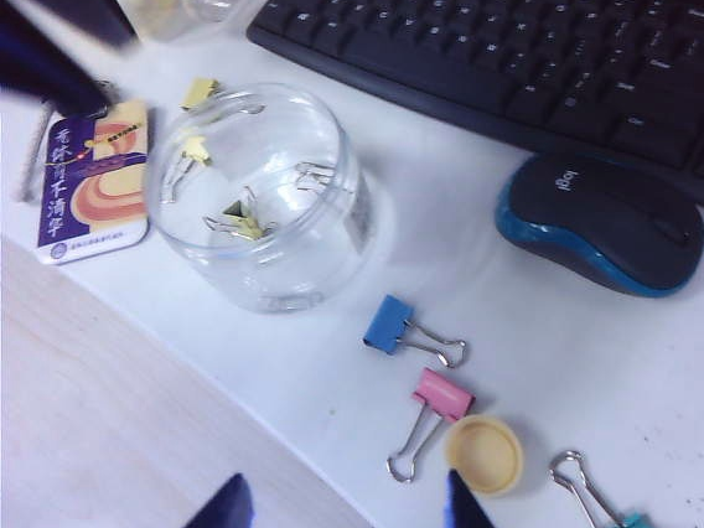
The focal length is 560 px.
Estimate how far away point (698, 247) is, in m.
0.26
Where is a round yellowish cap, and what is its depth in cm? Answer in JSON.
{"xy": [484, 448], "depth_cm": 24.4}
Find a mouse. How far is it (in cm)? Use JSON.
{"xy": [610, 221], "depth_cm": 25.3}
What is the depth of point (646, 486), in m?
0.23
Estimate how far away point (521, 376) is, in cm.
26.0
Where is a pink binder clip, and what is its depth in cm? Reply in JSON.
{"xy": [439, 397], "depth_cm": 25.4}
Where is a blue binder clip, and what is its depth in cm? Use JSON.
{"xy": [389, 324], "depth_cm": 27.5}
